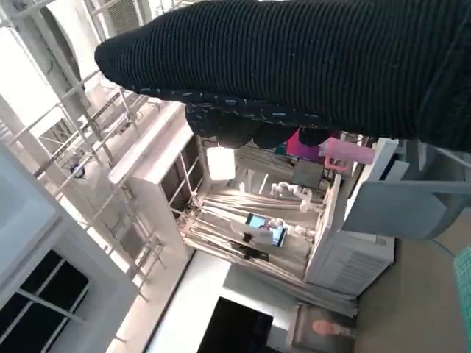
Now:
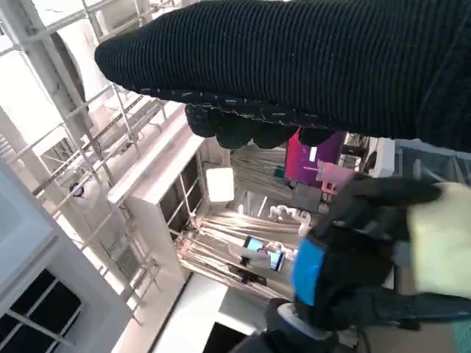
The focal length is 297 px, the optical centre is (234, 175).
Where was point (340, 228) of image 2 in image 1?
moved
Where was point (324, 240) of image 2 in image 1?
moved
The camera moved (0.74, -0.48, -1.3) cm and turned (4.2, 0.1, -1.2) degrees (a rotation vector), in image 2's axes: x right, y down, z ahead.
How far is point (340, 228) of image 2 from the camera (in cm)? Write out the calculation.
In image 1: it moved, so can't triangulate
Depth: about 18.5 cm
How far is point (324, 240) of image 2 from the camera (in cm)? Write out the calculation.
In image 1: it moved, so can't triangulate
Depth: about 18.6 cm
